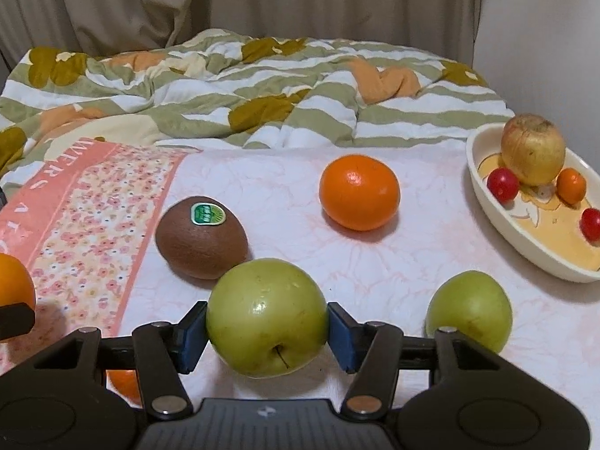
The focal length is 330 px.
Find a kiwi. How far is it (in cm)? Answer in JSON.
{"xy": [199, 238], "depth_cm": 19.6}
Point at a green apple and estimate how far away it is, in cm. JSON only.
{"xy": [266, 312], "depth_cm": 11.4}
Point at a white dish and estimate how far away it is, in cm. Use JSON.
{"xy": [484, 141], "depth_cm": 26.6}
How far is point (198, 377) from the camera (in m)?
0.173
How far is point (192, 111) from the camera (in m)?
0.717
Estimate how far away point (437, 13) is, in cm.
103.4
